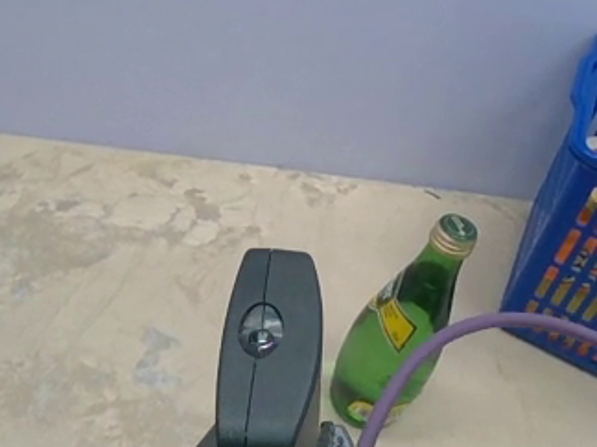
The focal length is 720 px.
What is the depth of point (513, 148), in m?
0.800
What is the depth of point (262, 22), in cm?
64.5
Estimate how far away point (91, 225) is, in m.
0.621
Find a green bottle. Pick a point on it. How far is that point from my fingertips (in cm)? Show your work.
Where the fingertips would meet: pixel (281, 437), depth ≈ 14.8 cm
Green bottle: pixel (406, 313), depth ≈ 47.3 cm
Forward = object depth − fingertip depth = 47.3 − 14.8 = 32.5 cm
Right of the fingertips ≈ 6.4 cm
Down from the fingertips ≈ -2.8 cm
Straight-line distance = √(forward² + right² + down²) = √(32.5² + 6.4² + (-2.8)²) = 33.2 cm
